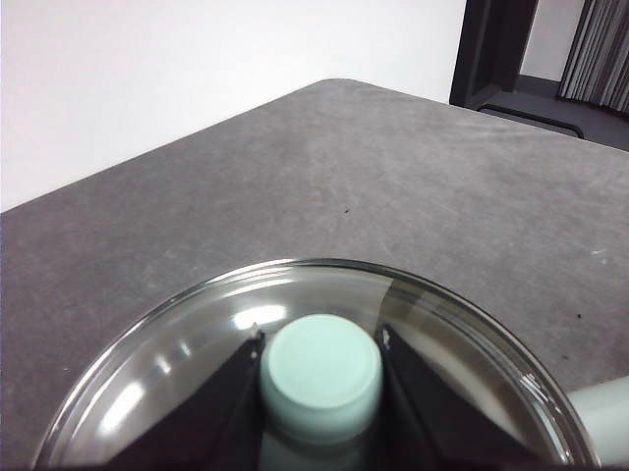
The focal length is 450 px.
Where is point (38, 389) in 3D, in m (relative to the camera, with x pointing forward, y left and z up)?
(0.315, 0.199, -0.108)

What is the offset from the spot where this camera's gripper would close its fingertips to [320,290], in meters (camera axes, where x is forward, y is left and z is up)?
(0.064, 0.001, 0.007)

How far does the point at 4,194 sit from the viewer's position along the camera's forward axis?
0.482 metres

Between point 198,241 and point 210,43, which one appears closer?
point 198,241

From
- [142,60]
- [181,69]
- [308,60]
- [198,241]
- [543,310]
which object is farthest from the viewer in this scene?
[308,60]

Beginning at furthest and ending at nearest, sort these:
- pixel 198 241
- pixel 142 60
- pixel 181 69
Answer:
pixel 181 69, pixel 142 60, pixel 198 241

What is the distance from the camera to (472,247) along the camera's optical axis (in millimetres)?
451

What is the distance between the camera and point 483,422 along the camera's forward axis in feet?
0.249

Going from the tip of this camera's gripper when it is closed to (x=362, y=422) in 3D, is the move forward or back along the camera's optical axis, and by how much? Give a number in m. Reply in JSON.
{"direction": "back", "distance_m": 0.022}

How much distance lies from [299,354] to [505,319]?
1.036ft

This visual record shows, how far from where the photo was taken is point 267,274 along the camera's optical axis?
0.186 metres

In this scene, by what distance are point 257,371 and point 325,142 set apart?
1.825 feet

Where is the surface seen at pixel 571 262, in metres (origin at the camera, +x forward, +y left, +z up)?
(0.436, -0.242, -0.026)

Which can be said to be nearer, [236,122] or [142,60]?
[142,60]

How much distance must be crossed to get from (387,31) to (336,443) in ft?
3.210

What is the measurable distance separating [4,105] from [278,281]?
426 millimetres

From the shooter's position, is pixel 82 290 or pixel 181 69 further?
pixel 181 69

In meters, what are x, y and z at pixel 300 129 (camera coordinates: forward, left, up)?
(0.667, 0.032, 0.160)

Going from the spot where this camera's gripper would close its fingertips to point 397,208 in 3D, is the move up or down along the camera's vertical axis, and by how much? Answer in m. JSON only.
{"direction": "up", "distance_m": 0.061}

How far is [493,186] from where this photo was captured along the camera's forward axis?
0.545m

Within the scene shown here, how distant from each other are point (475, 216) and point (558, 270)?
0.104m

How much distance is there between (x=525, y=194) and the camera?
0.532m

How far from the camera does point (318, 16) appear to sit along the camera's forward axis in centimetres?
76.1

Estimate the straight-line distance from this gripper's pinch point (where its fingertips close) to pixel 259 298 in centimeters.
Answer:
6.5

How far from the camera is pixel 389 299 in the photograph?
0.184 meters

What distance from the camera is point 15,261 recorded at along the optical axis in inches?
16.67

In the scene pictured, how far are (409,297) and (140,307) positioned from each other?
27.4 cm
